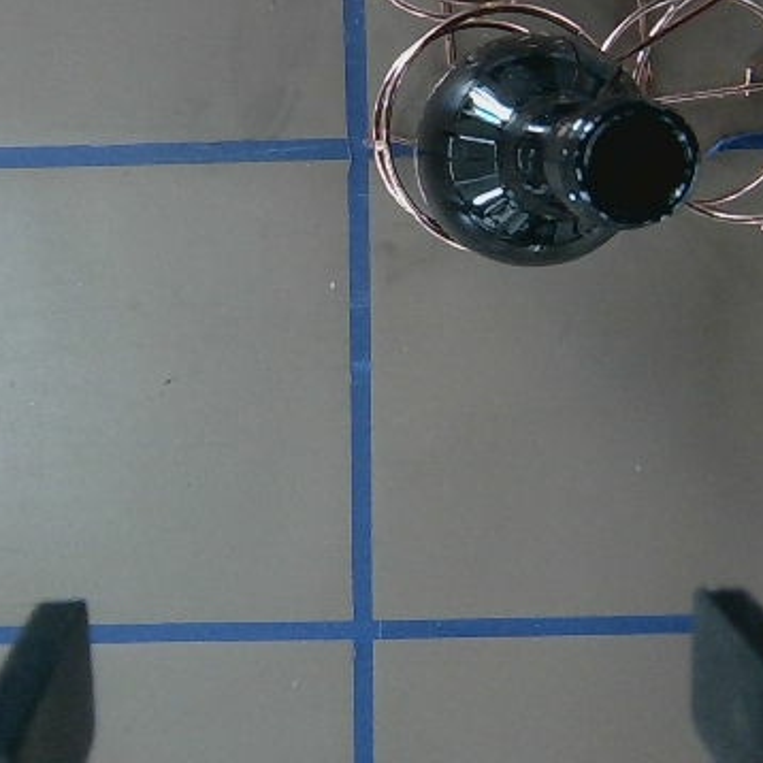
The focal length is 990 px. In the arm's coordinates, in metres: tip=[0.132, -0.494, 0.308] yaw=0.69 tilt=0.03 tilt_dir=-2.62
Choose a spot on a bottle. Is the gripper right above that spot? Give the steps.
Bottle: at (546, 156)
Spot straight below the gripper: (355, 316)
Error right in the image ≈ 0.043 m
Error up in the image ≈ 0.074 m
Image right, in the arm's axes = (cos(yaw), sin(yaw)) = (cos(0.69), sin(0.69)) = (0.771, 0.637)
Image up, in the arm's axes = (-sin(yaw), cos(yaw)) = (-0.637, 0.771)
Move = error right × image right + error up × image up = 0.043 × (0.771, 0.637) + 0.074 × (-0.637, 0.771) = (-0.014, 0.084) m
Goal = tip + move = (0.132, -0.494) + (-0.014, 0.084) = (0.118, -0.410) m
Distance to move = √((-0.014)² + 0.084²) = 0.085 m
Lined up (within 0.02 m)? 0.085 ≥ 0.02, so no
